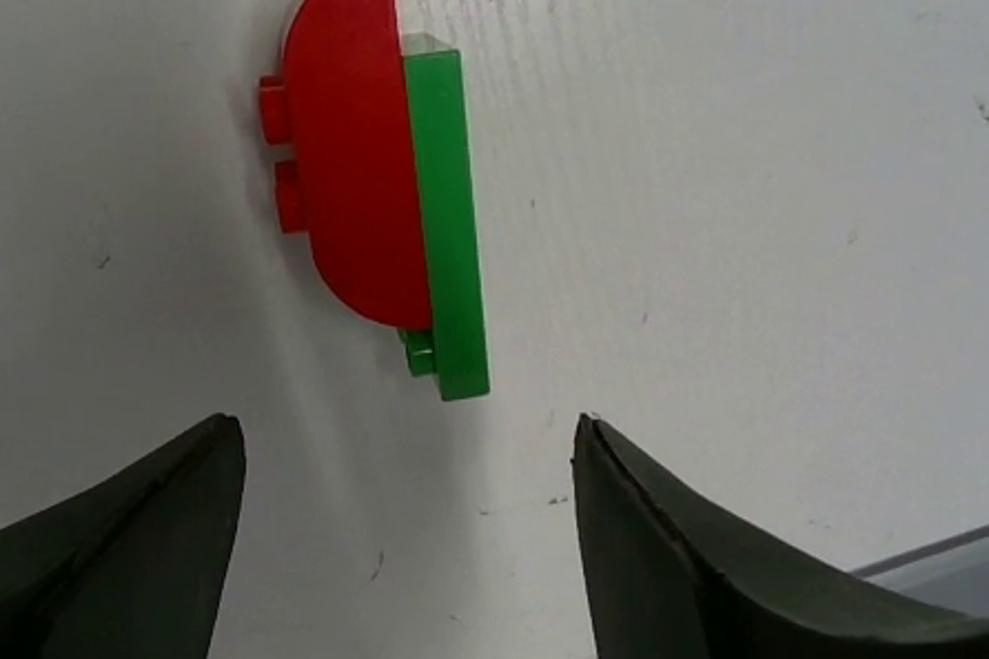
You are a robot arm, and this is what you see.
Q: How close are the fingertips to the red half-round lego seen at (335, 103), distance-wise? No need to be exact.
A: ~6 cm
